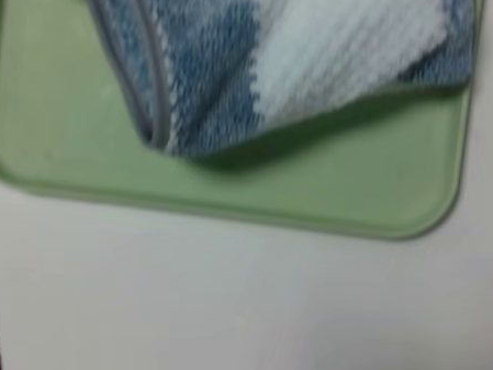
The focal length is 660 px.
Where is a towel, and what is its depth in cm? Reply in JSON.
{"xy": [250, 17], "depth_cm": 30.2}
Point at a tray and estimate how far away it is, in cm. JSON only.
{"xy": [372, 169], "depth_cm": 36.8}
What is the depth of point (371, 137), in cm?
36.8
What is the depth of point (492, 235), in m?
0.364
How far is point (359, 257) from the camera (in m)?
0.369
